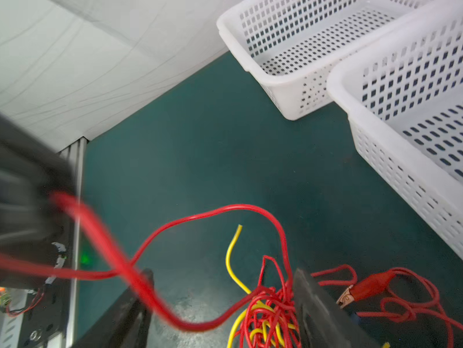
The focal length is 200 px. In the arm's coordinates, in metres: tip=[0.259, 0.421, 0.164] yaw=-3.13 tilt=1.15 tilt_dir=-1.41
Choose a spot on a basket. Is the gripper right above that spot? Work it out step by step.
Basket: at (411, 88)
Where the gripper would land: (256, 304)
Error right in the picture ≈ 0.208 m
Error up in the picture ≈ 0.190 m
Picture right, in the arm's axes = (cos(yaw), sin(yaw)) = (cos(-3.13), sin(-3.13)) = (-1.000, -0.012)
Picture up, in the arm's axes = (-sin(yaw), cos(yaw)) = (0.012, -1.000)
Move = error right × picture right + error up × picture up = 0.208 × (-1.000, -0.012) + 0.190 × (0.012, -1.000) = (-0.206, -0.192) m
Target = tip + move = (0.259, 0.421) + (-0.206, -0.192) = (0.053, 0.229) m
Length of the move = √((-0.206)² + (-0.192)²) = 0.282 m
Lined up (within 0.02 m)? 0.282 ≥ 0.02, so no
